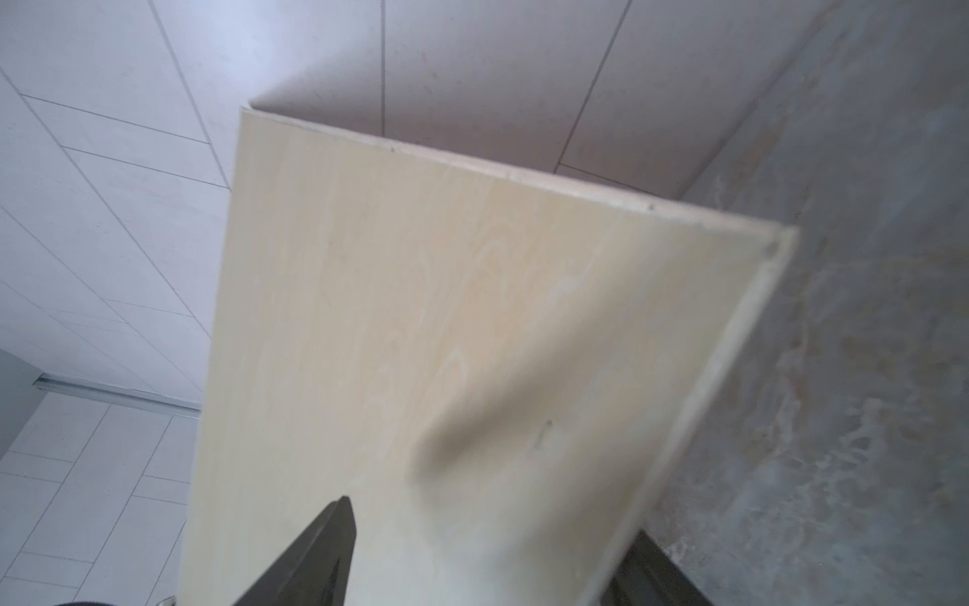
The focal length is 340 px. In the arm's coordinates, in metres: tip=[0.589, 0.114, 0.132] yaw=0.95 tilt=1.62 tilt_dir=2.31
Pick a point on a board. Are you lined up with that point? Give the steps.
Board: at (482, 329)
Spot straight below the gripper: (822, 594)
Gap right in the image: about 0.045 m (measured parallel to the ground, though from here the point appears left of the landing spot)
Gap up in the image: about 0.013 m
Image right, in the arm's axes = (cos(yaw), sin(yaw)) = (cos(0.95), sin(0.95)) = (0.582, 0.813)
Image up, in the arm's axes = (-sin(yaw), cos(yaw)) = (-0.813, 0.582)
Move = gap right * image right + gap up * image up = 0.045 * (0.582, 0.813) + 0.013 * (-0.813, 0.582) = (0.016, 0.044) m
Target = tip + move = (0.589, 0.114) + (0.016, 0.044) = (0.605, 0.158) m
Length of the move = sqrt(0.016^2 + 0.044^2) = 0.047 m
Lined up (within 0.02 m)? 0.047 >= 0.02, so no
